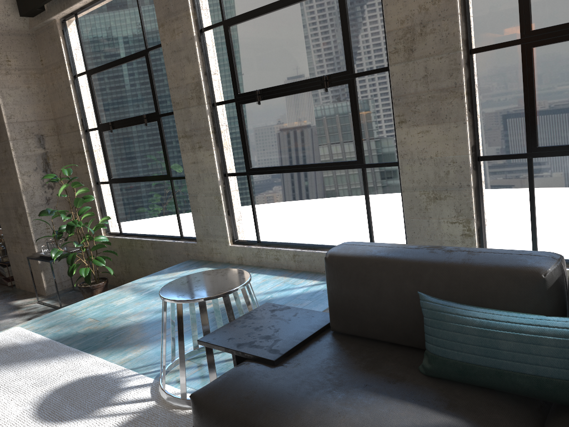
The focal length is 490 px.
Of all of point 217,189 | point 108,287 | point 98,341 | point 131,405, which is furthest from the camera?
point 108,287

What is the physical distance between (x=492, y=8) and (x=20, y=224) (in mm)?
5641

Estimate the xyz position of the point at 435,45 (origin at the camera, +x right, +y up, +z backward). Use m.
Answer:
(0.89, 0.99, -2.91)

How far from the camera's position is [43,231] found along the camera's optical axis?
6.01m

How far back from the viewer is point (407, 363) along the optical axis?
158 centimetres

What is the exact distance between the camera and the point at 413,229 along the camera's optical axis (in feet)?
10.8

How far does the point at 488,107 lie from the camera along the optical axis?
2870 millimetres

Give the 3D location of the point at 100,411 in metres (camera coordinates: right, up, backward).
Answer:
(-0.85, -0.92, -2.28)

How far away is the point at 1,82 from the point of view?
5647 millimetres

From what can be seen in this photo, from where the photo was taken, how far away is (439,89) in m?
2.96

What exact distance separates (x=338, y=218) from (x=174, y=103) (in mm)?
1943

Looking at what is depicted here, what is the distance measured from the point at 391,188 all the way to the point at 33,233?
454 cm

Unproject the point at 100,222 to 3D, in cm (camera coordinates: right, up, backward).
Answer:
(-203, -10, -543)

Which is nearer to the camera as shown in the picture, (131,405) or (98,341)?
(131,405)

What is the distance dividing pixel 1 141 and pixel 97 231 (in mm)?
1515

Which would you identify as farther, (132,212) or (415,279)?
(132,212)

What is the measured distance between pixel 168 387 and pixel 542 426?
67.3 inches

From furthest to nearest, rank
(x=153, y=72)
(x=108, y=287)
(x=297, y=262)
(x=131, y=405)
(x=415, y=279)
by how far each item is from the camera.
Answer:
(x=108, y=287)
(x=153, y=72)
(x=297, y=262)
(x=131, y=405)
(x=415, y=279)

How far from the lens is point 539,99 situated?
8.83 feet

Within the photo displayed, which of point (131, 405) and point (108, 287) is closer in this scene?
point (131, 405)

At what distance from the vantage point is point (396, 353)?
166cm

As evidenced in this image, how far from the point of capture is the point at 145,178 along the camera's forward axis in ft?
17.2

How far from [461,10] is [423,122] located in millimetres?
661
